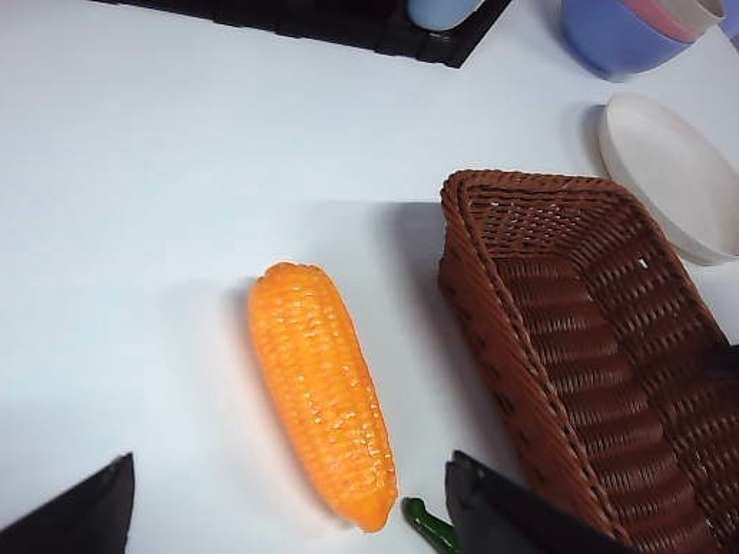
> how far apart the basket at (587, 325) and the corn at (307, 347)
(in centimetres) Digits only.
23.8
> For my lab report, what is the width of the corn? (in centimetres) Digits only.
4.6
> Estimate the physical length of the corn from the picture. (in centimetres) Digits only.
13.6
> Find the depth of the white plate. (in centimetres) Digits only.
65.2
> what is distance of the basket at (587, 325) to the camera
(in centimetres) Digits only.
44.5
